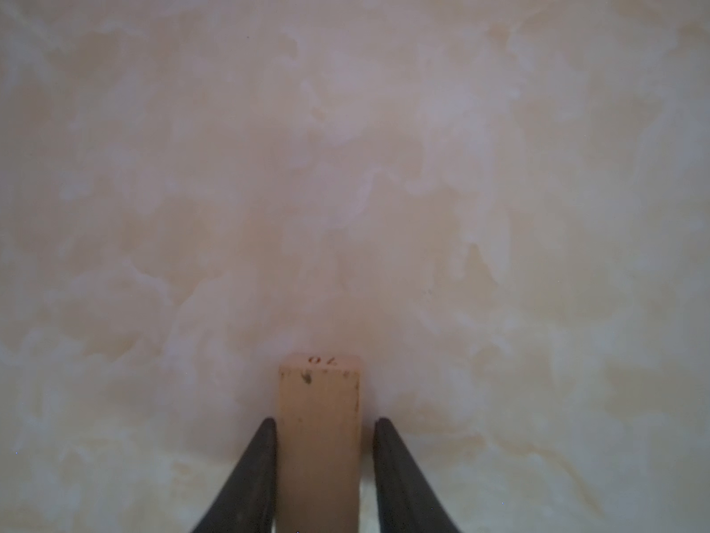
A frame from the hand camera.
nearer the camera? the plain block at pixel (320, 415) or the spot at pixel (603, 75)
(A) the plain block at pixel (320, 415)
(B) the spot at pixel (603, 75)
Answer:
(A)
In this image, which is closer: the spot at pixel (416, 171) or the spot at pixel (295, 393)?
(A) the spot at pixel (416, 171)
(B) the spot at pixel (295, 393)
Answer:
(B)
Need depth of the spot at pixel (543, 140) from the camera.
(A) 47 mm
(B) 102 mm
Answer:
(B)
distance camera the spot at pixel (425, 234)
(A) 101 mm
(B) 50 mm
(C) 203 mm
Answer:
(A)
What depth does the camera see the spot at pixel (456, 231) at?
(A) 200 mm
(B) 101 mm
(C) 395 mm
Answer:
(B)
